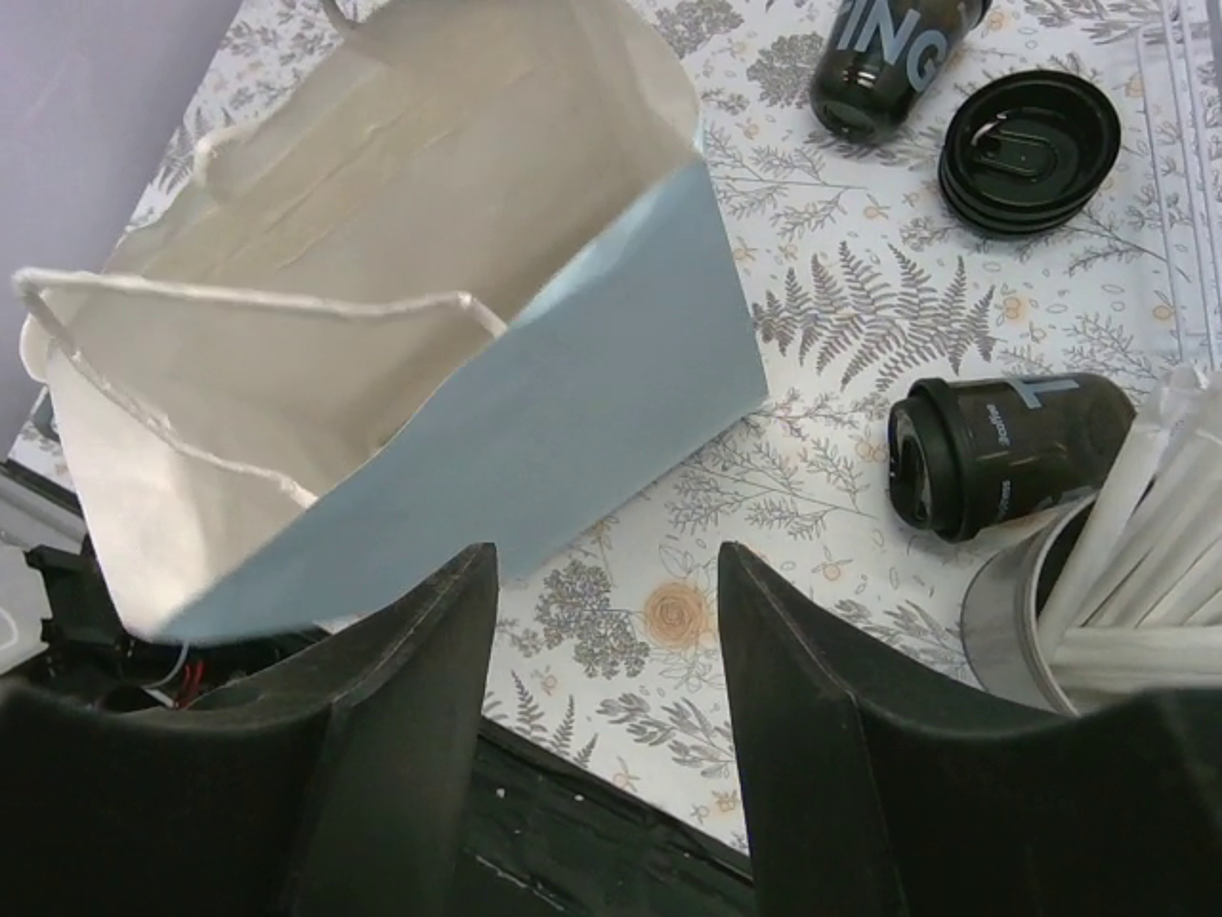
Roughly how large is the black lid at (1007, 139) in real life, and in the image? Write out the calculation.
Physical span ≈ 8.9 cm
Edges: (961, 109), (1092, 194)
Span in pixels = sqrt((1092 - 961)^2 + (194 - 109)^2) = 156 px
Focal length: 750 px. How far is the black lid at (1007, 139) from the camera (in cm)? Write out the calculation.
Depth = focal length * physical span / span in pixels = 750 * 8.9 / 156 = 42.8 cm
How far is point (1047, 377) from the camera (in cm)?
38.1
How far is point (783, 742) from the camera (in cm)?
9.1
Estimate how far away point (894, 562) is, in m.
0.436
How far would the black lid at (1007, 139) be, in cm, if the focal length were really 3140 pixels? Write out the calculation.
Depth = focal length * physical span / span in pixels = 3140 * 8.9 / 156 = 179.1 cm
